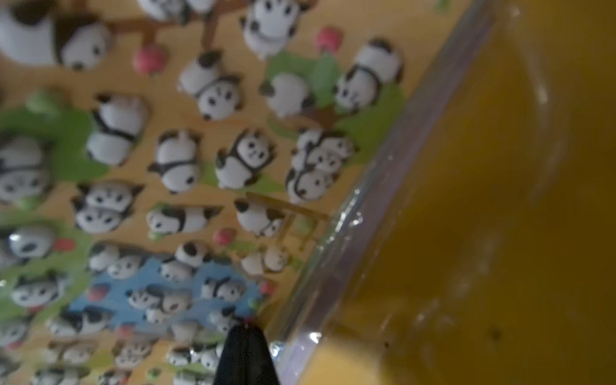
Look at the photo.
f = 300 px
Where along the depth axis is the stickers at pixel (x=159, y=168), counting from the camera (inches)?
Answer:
It's 2.4 inches away.
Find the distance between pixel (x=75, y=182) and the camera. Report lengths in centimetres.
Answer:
Approximately 5.7 centimetres.
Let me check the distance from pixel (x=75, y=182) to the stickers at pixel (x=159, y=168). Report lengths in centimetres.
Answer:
Approximately 1.9 centimetres.
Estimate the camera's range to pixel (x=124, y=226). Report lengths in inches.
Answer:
Somewhere near 2.6 inches.
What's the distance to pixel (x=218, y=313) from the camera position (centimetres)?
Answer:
Depth: 8.7 centimetres.
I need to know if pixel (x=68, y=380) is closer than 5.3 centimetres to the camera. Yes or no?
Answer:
No
